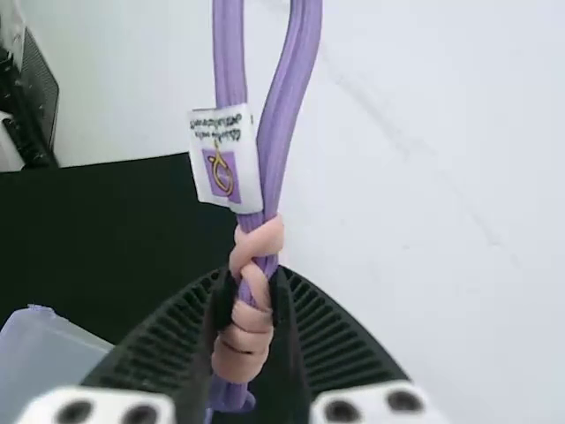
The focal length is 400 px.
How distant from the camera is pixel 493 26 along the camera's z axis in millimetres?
327

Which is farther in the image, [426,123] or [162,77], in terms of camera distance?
[162,77]

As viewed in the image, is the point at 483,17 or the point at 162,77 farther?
the point at 162,77

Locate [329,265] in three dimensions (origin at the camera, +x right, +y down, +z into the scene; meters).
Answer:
(0.049, 0.055, 0.378)

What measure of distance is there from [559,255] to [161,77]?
1.655ft

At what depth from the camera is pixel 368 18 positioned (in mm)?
372

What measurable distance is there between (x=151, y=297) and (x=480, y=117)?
0.33 meters

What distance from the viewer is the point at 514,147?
0.31 metres

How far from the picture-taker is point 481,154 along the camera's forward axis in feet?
1.05

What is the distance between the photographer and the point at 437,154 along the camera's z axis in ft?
1.11

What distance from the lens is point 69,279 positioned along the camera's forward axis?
35.5cm

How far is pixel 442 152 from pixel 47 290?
35.4 centimetres

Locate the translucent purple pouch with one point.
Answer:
(30, 349)

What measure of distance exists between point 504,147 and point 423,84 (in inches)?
3.39

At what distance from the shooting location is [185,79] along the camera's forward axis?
533mm

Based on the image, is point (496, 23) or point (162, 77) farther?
point (162, 77)

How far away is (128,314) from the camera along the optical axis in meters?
0.36

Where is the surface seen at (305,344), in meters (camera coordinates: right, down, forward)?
(0.006, 0.031, 0.092)
